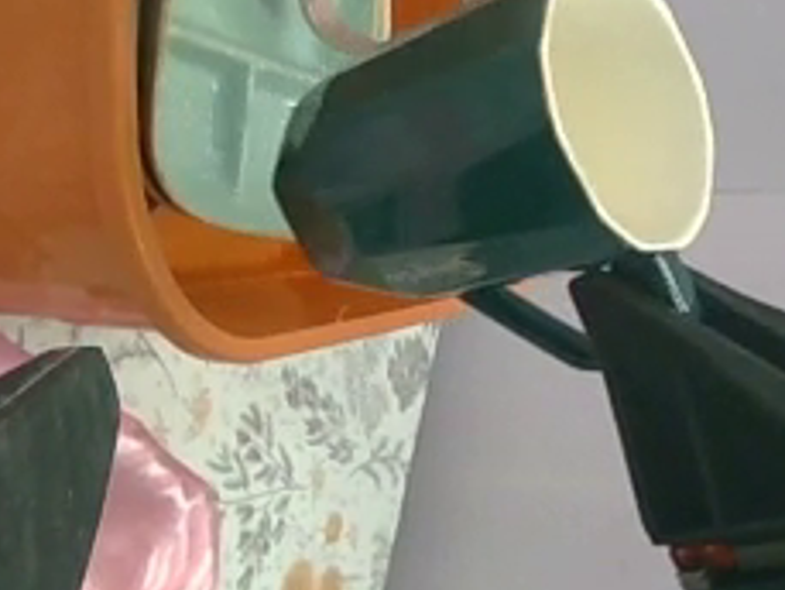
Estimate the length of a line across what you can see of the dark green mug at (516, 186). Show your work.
True span ≈ 12.0 cm
Endpoints: (336, 277), (704, 93)
Span in pixels = sqrt((704 - 336)^2 + (277 - 93)^2) = 411 px
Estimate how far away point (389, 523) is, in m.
0.926
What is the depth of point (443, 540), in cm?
96.7
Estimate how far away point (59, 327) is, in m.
0.613
